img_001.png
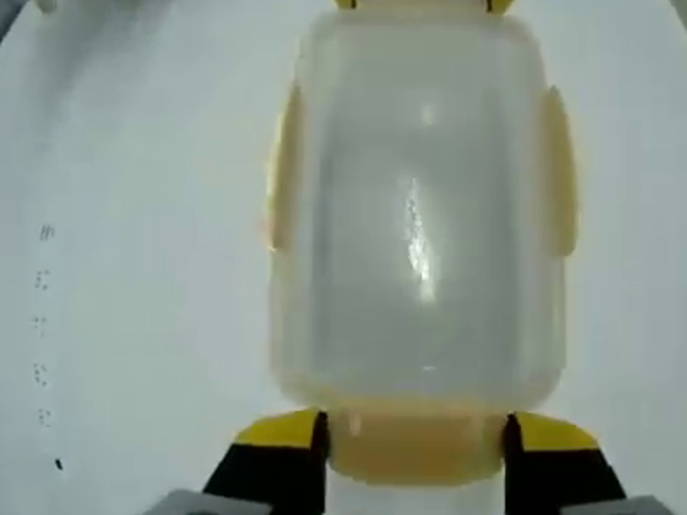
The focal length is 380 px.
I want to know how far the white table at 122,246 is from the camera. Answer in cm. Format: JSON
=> {"result_cm": 24.5}
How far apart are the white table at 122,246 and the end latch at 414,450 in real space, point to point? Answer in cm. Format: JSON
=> {"result_cm": 24.4}
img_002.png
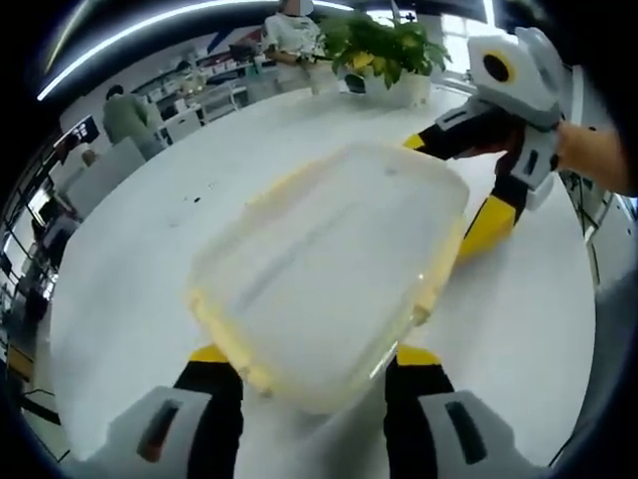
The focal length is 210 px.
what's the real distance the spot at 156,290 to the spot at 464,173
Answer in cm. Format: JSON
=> {"result_cm": 43.3}
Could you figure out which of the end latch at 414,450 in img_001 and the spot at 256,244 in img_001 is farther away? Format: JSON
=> {"result": "spot at 256,244 in img_001"}
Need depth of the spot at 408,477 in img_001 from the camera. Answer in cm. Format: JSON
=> {"result_cm": 10.4}
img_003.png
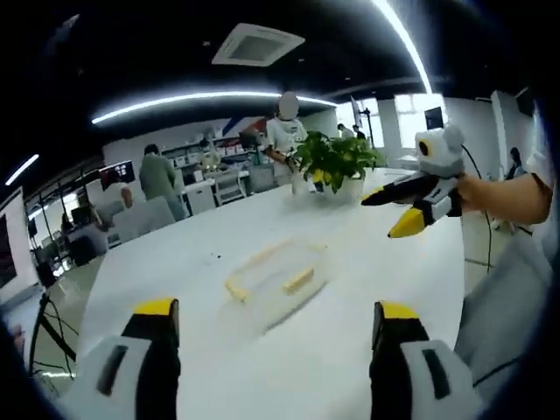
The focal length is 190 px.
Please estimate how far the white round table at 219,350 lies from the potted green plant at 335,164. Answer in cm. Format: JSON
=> {"result_cm": 71.4}
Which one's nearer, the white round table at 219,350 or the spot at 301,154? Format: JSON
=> {"result": "white round table at 219,350"}
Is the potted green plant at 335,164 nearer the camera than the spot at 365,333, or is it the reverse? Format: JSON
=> {"result": "spot at 365,333"}
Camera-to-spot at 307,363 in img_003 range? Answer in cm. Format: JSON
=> {"result_cm": 19.2}
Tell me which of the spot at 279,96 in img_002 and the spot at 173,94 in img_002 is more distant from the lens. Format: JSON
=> {"result": "spot at 173,94 in img_002"}
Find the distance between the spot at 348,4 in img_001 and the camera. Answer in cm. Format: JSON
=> {"result_cm": 13.9}
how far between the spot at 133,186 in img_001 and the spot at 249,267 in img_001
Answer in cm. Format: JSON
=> {"result_cm": 12.8}
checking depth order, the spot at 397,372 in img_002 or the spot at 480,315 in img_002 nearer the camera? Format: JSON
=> {"result": "spot at 397,372 in img_002"}
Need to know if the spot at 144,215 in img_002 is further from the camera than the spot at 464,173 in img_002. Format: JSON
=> {"result": true}
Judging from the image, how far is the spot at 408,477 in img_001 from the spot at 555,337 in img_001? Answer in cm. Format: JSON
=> {"result_cm": 12.2}
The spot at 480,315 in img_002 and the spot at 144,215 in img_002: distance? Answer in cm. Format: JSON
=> {"result_cm": 49.8}
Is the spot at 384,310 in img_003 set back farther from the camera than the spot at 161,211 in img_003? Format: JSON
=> {"result": false}
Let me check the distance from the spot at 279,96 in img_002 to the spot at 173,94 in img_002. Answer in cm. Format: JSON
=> {"result_cm": 434.8}
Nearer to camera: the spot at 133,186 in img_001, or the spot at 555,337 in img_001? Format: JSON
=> {"result": "spot at 555,337 in img_001"}
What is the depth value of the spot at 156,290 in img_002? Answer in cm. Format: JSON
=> {"result_cm": 18.1}
